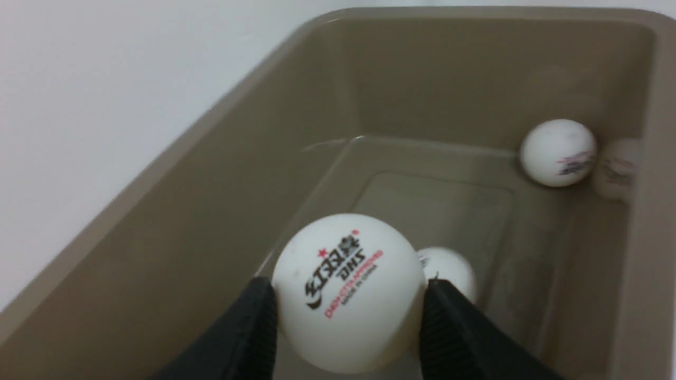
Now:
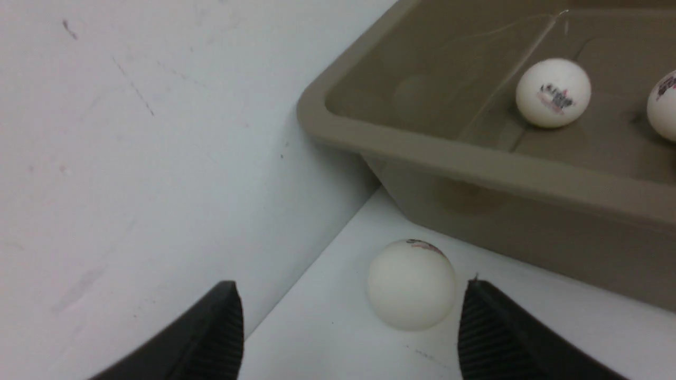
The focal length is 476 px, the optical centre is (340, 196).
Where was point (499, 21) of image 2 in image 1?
[273, 174]
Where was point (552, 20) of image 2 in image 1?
[346, 148]
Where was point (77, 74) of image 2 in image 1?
out of view
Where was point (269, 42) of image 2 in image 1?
out of view
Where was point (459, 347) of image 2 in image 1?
on the gripper
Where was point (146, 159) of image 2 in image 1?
out of view
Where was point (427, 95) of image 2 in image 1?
[175, 285]
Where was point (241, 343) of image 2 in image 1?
on the gripper
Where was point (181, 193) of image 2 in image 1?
out of view
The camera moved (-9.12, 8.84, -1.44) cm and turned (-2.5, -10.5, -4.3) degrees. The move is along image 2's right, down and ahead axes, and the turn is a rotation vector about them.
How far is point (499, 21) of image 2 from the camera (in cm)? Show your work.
Same point in image 1: (273, 174)
Lens distortion: small
Without the rotation = (273, 174) rotated by (2.5, 10.5, 4.3) degrees = (363, 152)
Disparity in x = 363 - 499 = -136 px
Pixels from centre = 363 - 340 = 23 px
Depth = (focal length × move right - pixels from centre × move ahead) / disparity = (476 × (-9.12) - 23 × (-1.44)) / (-136) = (-4341.12 - (-33.12)) / (-136) = -4308 / (-136) = 31.7 cm
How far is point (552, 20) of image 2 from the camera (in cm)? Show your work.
Same point in image 1: (346, 148)
Lens distortion: small
Without the rotation = (346, 148) rotated by (2.5, 10.5, 4.3) degrees = (439, 130)
Disparity in x = 439 - 552 = -113 px
Pixels from centre = 439 - 340 = 99 px
Depth = (focal length × move right - pixels from centre × move ahead) / disparity = (476 × (-9.12) - 99 × (-1.44)) / (-113) = (-4341.12 - (-142.56)) / (-113) = -4198.56 / (-113) = 37.2 cm
